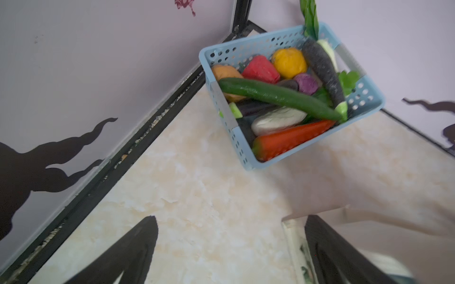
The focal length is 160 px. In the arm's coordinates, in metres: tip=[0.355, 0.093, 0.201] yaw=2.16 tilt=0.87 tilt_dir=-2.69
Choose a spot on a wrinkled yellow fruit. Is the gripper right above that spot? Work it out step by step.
Wrinkled yellow fruit: at (288, 60)
Spot straight below the gripper: (210, 213)
Gap right in the image ≈ 0.146 m
Gap up in the image ≈ 0.269 m
Image right, in the arm's axes = (cos(yaw), sin(yaw)) = (cos(2.16), sin(2.16)) = (-0.556, 0.831)
Image up, in the arm's axes = (-sin(yaw), cos(yaw)) = (-0.831, -0.556)
Move = gap right × image right + gap up × image up = 0.146 × (-0.556, 0.831) + 0.269 × (-0.831, -0.556) = (-0.305, -0.028) m
New position = tip + move = (0.355, 0.093) + (-0.305, -0.028) = (0.050, 0.065) m
Distance to move = √((-0.305)² + (-0.028)²) = 0.306 m
Lined up (within 0.02 m)? 0.306 ≥ 0.02, so no
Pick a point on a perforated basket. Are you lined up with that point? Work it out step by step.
Perforated basket: at (234, 52)
Spot straight below the gripper: (210, 213)
Gap right in the image ≈ 0.032 m
Gap up in the image ≈ 0.264 m
Image right, in the arm's axes = (cos(yaw), sin(yaw)) = (cos(2.16), sin(2.16)) = (-0.556, 0.831)
Image up, in the arm's axes = (-sin(yaw), cos(yaw)) = (-0.831, -0.556)
Move = gap right × image right + gap up × image up = 0.032 × (-0.556, 0.831) + 0.264 × (-0.831, -0.556) = (-0.237, -0.120) m
New position = tip + move = (0.355, 0.093) + (-0.237, -0.120) = (0.118, -0.027) m
Distance to move = √((-0.237)² + (-0.120)²) = 0.266 m
Lined up (within 0.02 m)? 0.266 ≥ 0.02, so no
